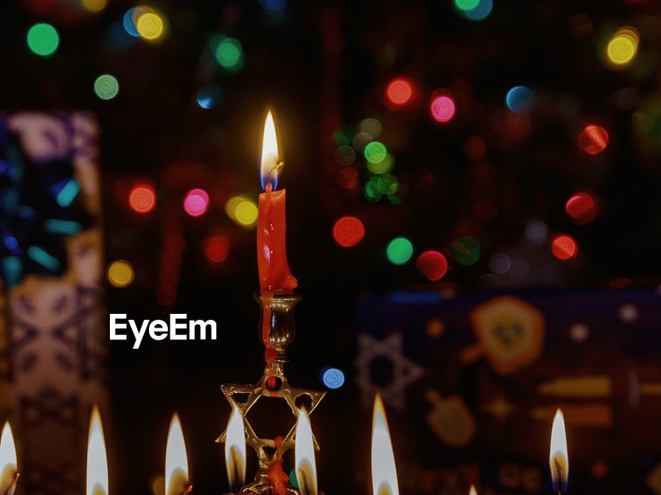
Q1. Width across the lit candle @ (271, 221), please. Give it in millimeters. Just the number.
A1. 8

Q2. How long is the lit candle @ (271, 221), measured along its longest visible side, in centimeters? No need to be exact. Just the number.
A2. 5

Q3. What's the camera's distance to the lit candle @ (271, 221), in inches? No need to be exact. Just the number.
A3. 9

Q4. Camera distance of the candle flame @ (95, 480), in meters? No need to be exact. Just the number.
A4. 0.22

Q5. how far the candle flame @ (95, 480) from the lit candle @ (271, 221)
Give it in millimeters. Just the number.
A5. 90

